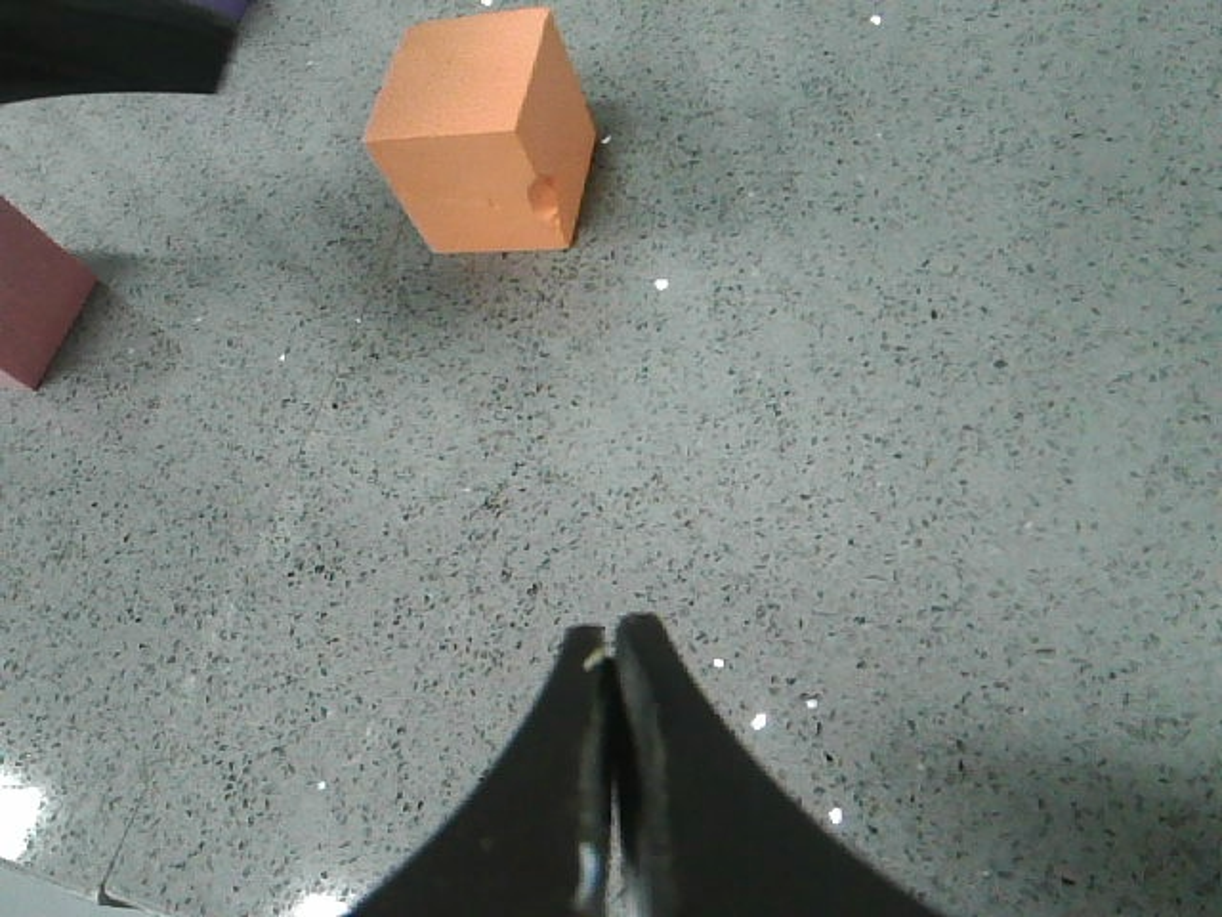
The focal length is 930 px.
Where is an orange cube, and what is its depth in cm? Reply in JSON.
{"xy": [482, 125], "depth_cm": 32.0}
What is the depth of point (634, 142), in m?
0.386
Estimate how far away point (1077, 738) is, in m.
0.236
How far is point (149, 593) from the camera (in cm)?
34.2
